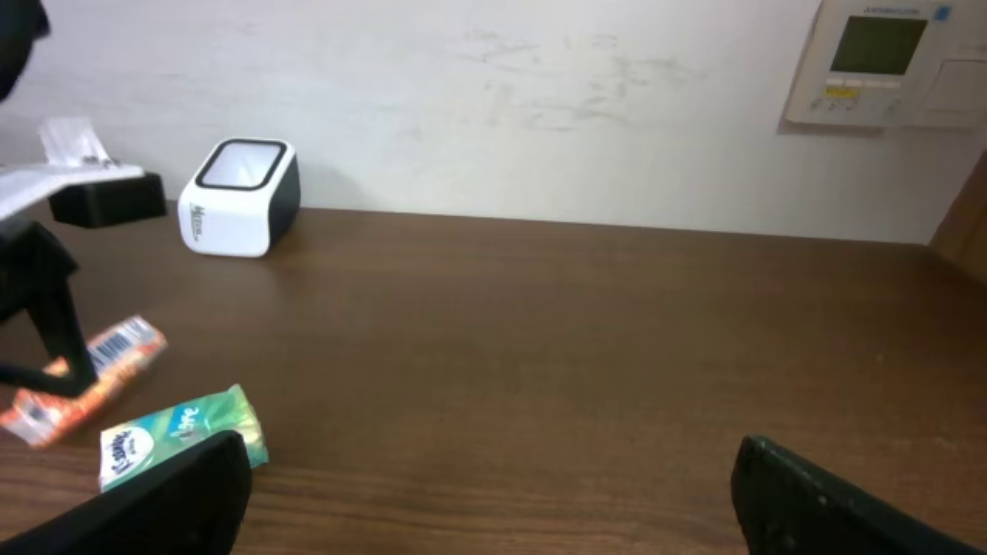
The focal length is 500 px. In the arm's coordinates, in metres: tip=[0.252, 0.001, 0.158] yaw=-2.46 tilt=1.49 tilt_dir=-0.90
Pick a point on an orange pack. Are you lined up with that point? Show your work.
Orange pack: pixel (124, 361)
Where the gripper would land if lowered vertically: below the image
Gap right in the image ≈ -0.223 m
Gap up in the image ≈ 0.179 m
Image right, in the arm's axes = (cos(yaw), sin(yaw)) = (cos(-2.46), sin(-2.46)) = (-0.777, -0.630)
Image up, in the arm's axes = (-sin(yaw), cos(yaw)) = (0.630, -0.777)
Move = gap right * image right + gap up * image up = -0.223 * (-0.777, -0.630) + 0.179 * (0.630, -0.777) = (0.286, 0.001) m
New position = tip + move = (0.252, 0.001) + (0.286, 0.001) = (0.538, 0.002) m
Length of the move = sqrt(0.286^2 + 0.001^2) = 0.286 m
Lined up (within 0.02 m)? 0.286 >= 0.02, so no
